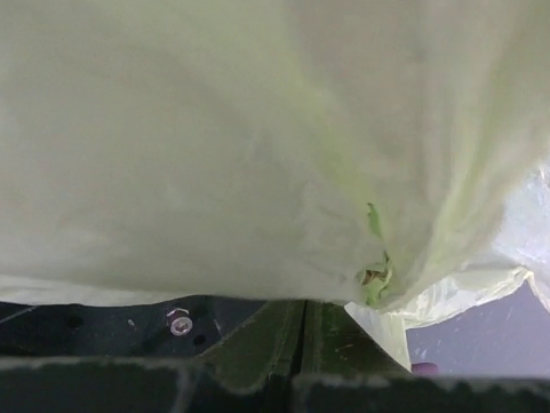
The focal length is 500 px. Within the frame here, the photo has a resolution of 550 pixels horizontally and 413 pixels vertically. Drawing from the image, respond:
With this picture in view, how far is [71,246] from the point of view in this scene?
206 mm

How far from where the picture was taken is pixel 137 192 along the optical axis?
0.197m

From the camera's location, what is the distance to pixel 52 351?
214 mm

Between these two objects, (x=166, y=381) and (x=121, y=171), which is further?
(x=121, y=171)

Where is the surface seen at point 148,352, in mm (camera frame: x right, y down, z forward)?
(-58, 68, 234)

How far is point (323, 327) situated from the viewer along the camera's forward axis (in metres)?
0.095

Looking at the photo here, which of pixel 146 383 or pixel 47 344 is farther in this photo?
pixel 47 344

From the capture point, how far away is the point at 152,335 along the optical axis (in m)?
0.231

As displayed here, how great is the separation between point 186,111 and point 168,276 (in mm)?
75

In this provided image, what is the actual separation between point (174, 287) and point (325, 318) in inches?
5.41

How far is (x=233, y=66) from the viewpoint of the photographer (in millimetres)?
176

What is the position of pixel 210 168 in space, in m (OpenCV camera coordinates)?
(-0.023, -0.014, 0.189)

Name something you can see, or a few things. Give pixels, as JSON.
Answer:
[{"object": "bag", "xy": [307, 113]}]

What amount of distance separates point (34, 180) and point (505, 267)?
19.6 cm

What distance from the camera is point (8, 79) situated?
0.607ft

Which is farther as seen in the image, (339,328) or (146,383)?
(339,328)

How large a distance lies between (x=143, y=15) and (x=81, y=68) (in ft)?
0.105

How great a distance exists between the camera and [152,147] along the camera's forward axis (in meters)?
0.190
